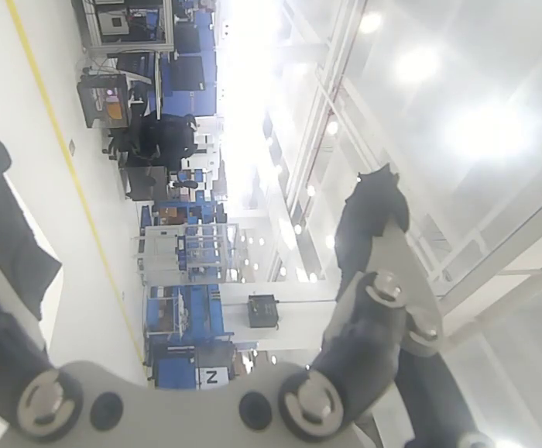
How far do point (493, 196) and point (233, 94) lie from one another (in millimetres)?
3889

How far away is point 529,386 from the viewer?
5587mm

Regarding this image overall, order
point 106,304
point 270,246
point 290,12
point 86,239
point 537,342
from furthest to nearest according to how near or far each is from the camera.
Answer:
1. point 270,246
2. point 290,12
3. point 537,342
4. point 106,304
5. point 86,239

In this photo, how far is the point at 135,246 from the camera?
18.449 feet

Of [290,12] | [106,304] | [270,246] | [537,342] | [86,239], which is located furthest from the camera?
[270,246]

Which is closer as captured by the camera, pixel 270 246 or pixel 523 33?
pixel 523 33

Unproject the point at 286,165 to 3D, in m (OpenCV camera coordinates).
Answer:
(0.253, -1.316, 7.678)

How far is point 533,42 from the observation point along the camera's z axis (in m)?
4.038

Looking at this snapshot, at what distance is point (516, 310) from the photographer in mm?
5726

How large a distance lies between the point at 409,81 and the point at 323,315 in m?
4.805

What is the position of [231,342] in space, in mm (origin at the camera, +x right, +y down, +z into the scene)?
(-873, 2224, 7199)

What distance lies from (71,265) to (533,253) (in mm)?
5190

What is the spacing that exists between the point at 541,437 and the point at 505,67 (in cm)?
435.0

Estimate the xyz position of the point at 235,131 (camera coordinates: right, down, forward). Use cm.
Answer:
(-68.9, -175.6, 632.1)

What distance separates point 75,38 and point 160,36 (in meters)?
0.835

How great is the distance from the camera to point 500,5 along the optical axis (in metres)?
4.163

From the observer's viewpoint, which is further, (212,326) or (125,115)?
(212,326)

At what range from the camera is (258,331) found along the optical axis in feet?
24.742

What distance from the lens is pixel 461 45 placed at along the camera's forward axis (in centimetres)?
466.3

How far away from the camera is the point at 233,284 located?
7.660 metres

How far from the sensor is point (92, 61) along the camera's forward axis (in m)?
2.979

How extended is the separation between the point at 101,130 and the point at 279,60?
3.880 metres
